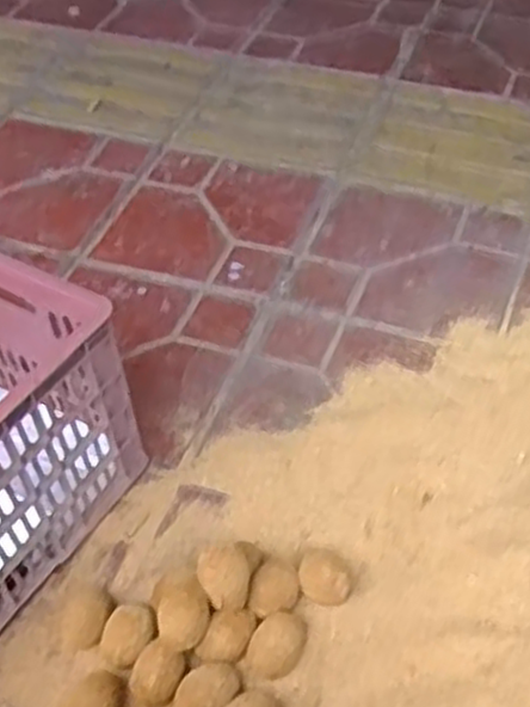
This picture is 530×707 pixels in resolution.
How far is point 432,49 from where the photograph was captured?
159.0 cm

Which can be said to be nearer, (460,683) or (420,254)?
(460,683)

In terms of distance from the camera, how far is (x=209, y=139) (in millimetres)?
1415

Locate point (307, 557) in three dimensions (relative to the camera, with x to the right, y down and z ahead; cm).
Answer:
(4.3, 20.5, 85.0)

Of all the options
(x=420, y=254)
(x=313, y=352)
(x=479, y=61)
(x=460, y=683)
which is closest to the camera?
(x=460, y=683)

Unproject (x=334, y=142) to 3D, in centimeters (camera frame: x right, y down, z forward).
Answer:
(11.2, -33.3, 138.7)

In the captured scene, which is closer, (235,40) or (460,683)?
(460,683)

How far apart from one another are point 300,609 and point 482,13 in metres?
1.29

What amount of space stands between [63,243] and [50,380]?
525mm

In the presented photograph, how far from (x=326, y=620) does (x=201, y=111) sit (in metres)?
0.94

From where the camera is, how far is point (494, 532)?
89.3 cm

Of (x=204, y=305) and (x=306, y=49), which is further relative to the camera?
(x=306, y=49)

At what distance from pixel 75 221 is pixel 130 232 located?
9.0cm

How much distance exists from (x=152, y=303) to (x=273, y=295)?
6.48 inches

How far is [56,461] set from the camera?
83.9cm

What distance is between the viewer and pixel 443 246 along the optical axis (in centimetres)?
122.2

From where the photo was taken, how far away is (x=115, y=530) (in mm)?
930

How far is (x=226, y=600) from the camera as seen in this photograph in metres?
0.80

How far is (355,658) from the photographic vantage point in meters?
0.81

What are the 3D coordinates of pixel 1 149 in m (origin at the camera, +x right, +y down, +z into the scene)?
(-0.422, -0.325, 1.414)

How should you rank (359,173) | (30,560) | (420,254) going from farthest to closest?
(359,173)
(420,254)
(30,560)

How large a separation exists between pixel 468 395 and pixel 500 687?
0.36 meters

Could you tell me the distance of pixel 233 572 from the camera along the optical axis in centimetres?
80.0
